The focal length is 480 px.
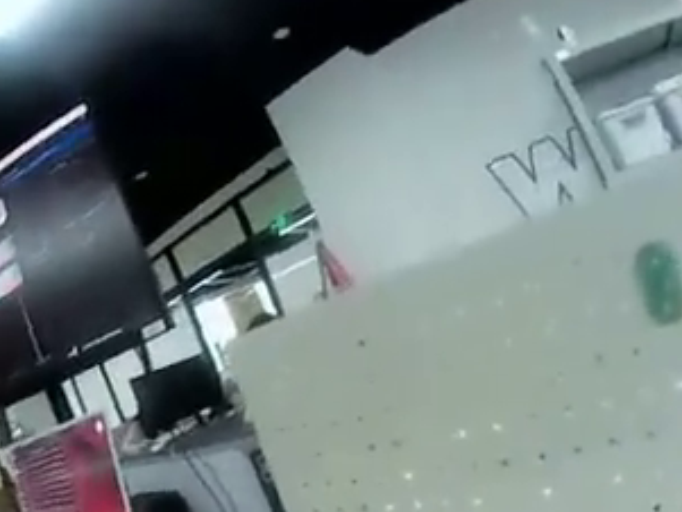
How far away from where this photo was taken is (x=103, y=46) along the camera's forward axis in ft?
6.701

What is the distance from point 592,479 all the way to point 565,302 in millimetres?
114

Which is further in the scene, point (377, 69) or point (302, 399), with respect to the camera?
point (377, 69)

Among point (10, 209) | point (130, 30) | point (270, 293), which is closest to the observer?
point (10, 209)

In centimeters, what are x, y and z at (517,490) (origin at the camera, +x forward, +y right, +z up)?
(28.3, 12.8, -14.7)

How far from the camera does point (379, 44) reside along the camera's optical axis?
2969 mm

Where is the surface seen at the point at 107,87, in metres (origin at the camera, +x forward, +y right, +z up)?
(2.352, -1.210, 1.015)

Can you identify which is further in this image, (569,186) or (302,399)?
(569,186)

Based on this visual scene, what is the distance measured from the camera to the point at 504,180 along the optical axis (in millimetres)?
2654

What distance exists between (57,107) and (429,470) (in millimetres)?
2708

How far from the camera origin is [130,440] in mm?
2984

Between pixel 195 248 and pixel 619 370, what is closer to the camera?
pixel 619 370

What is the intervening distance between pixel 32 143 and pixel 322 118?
2.608m

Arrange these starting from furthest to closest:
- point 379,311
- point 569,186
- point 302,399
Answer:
point 569,186 → point 302,399 → point 379,311

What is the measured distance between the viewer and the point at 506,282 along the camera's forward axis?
0.283 m

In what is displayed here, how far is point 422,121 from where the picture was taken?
9.287 ft

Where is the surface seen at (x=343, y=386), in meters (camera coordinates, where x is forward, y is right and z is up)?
(0.352, 0.003, -0.097)

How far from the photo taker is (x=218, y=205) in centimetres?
441.5

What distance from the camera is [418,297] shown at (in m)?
0.315

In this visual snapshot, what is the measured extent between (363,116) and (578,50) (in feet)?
4.818

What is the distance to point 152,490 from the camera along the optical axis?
239.7 cm

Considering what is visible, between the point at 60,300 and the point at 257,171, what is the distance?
12.040 feet

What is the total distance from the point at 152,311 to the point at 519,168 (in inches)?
97.97
